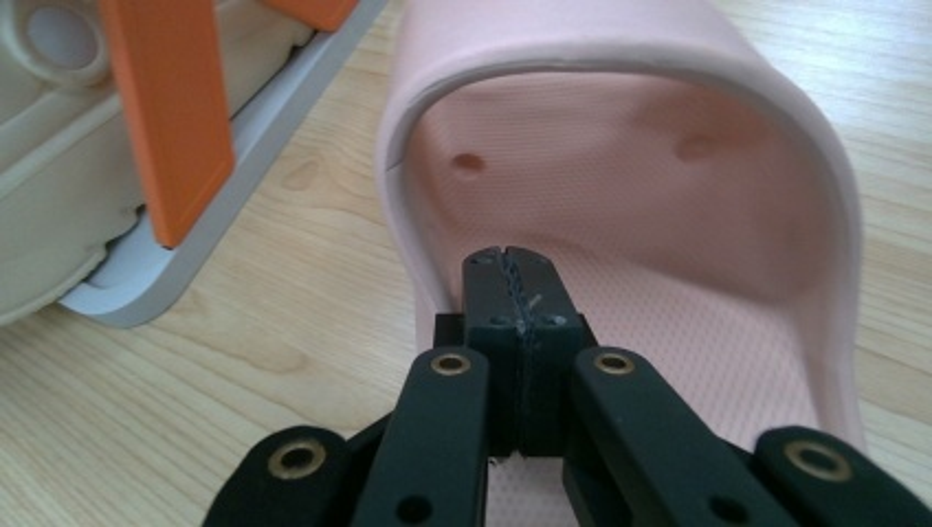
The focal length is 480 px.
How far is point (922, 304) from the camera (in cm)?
12.4
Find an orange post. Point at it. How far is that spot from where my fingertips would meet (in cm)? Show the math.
Where the fingertips would meet: at (502, 290), depth ≈ 11.2 cm
Orange post: at (163, 42), depth ≈ 13.6 cm
Ahead = object depth − fingertip depth = 13.6 − 11.2 = 2.4 cm
Right of the fingertips ≈ -9.5 cm
Down from the fingertips ≈ -7.0 cm
Total distance = √(ahead² + right² + down²) = √(2.4² + (-9.5)² + (-7.0)²) = 12.0 cm
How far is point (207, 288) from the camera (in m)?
0.167
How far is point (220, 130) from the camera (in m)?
0.162
